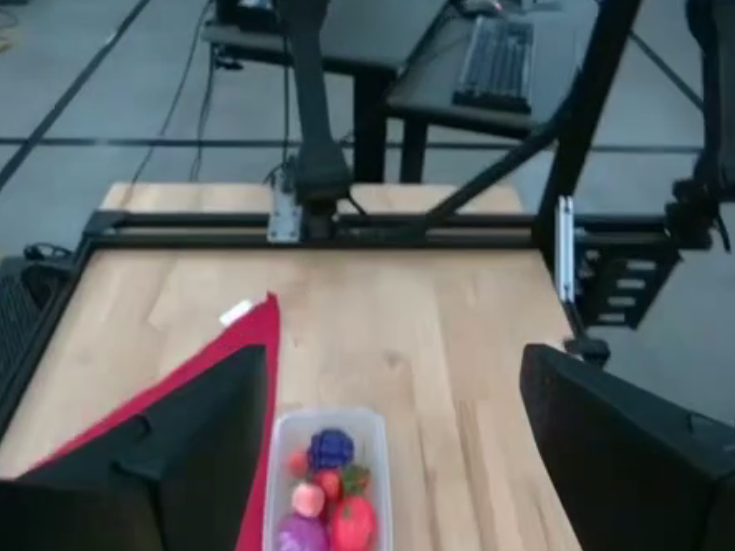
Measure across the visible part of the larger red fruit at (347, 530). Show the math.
True size ≈ 4.3 cm
Opposite edges: (330, 530), (374, 530)
Size in pixels = 374 - 330 = 44 px
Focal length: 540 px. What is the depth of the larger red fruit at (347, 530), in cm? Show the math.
Distance = focal length · true size / size in pixels = 540 · 4.3 / 44 = 52.8 cm
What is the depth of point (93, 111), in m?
2.988
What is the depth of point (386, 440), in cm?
62.9
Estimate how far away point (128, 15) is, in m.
4.063
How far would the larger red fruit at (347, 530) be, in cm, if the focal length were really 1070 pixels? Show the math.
Distance = focal length · true size / size in pixels = 1070 · 4.3 / 44 = 104.6 cm
